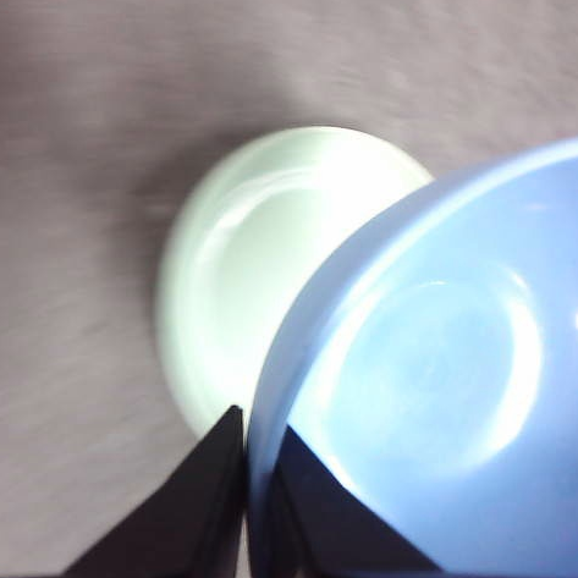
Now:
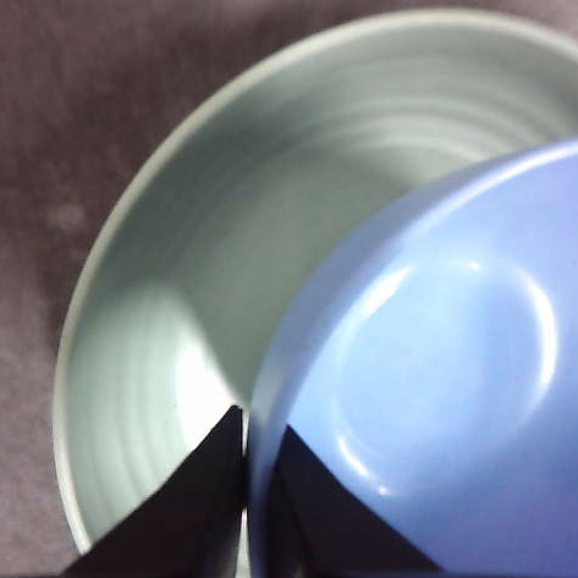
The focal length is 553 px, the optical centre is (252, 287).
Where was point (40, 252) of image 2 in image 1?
[147, 226]
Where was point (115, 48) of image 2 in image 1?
[186, 137]
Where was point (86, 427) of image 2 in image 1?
[177, 301]
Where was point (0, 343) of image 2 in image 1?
[125, 270]
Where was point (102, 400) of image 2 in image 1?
[183, 291]
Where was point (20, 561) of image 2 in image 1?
[123, 398]
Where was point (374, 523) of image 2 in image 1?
on the gripper
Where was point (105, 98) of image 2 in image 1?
[181, 158]
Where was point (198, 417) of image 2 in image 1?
[222, 317]
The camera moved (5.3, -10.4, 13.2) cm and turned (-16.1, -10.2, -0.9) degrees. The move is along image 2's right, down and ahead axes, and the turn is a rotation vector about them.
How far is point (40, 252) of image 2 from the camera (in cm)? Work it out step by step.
Same point in image 1: (147, 226)
Lens distortion: small
Without the rotation = (147, 226) rotated by (16.1, 10.2, 0.9) degrees = (246, 60)
Shift in x = 246 - 40 = 206 px
Pixels from centre = 246 - 252 = -6 px
Depth = (focal length * move right - pixels from centre * move ahead) / shift = (553 * 5.3 - (-6) * 13.2) / 206 = (2930.9 - (-79.2)) / 206 = 3010.1 / 206 = 14.6 cm
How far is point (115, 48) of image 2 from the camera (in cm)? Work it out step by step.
Same point in image 1: (186, 137)
Lens distortion: small
Without the rotation = (186, 137) rotated by (16.1, 10.2, 0.9) degrees = (287, -48)
Shift in x = 287 - 115 = 172 px
Pixels from centre = 287 - 252 = 35 px
Depth = (focal length * move right - pixels from centre * move ahead) / shift = (553 * 5.3 - 35 * 13.2) / 172 = (2930.9 - 462) / 172 = 2468.9 / 172 = 14.4 cm
